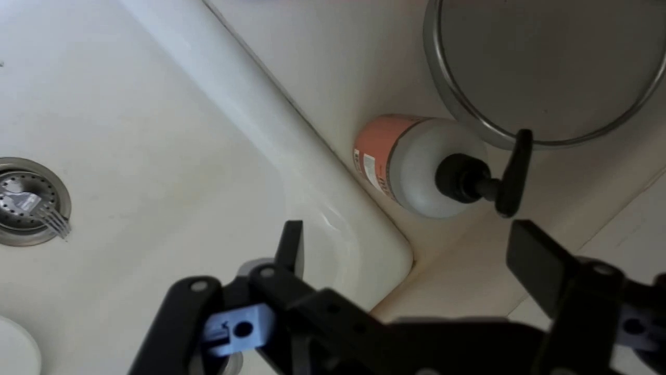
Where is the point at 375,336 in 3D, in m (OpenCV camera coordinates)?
(0.008, 0.031, 0.082)

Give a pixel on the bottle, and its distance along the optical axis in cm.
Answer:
[382, 151], 27.0 cm

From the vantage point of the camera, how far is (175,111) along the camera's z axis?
0.478 metres

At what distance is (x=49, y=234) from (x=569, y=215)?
1.957 ft

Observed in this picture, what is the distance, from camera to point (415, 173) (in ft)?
0.790

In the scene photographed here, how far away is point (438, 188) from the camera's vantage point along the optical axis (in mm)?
239

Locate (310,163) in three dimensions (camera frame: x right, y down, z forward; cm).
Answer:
(-2.3, -2.4, 34.2)

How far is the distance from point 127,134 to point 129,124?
0.53 inches

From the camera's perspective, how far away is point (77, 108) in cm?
45.8

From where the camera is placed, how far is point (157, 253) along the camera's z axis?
0.513m

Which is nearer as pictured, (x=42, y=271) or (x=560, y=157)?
(x=560, y=157)

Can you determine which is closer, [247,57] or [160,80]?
[247,57]

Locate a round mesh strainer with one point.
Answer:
[547, 67]

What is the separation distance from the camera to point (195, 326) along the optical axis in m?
0.092

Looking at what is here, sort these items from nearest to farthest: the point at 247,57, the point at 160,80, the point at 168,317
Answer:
the point at 168,317, the point at 247,57, the point at 160,80

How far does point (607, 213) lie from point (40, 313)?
2.182ft

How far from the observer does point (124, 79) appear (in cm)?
45.9

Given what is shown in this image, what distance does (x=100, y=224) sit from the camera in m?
0.494

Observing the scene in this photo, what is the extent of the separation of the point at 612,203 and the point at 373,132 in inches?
9.43
